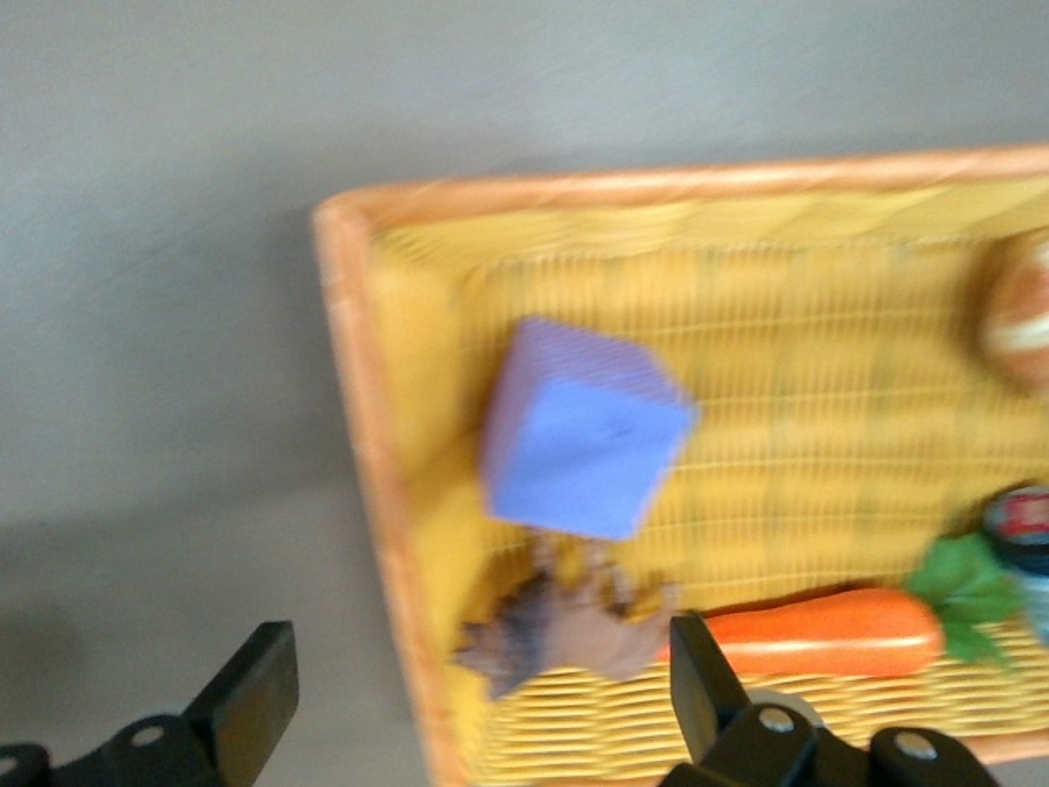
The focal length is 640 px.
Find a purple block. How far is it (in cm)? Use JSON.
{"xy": [581, 430], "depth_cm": 22.7}
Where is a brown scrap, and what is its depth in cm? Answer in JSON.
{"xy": [558, 632], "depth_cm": 27.8}
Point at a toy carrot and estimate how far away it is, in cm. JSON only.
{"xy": [818, 638], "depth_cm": 32.2}
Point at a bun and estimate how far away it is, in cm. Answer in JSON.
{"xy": [1020, 320], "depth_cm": 26.1}
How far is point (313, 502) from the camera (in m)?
0.31
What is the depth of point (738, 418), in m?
0.30
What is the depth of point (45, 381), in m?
0.28
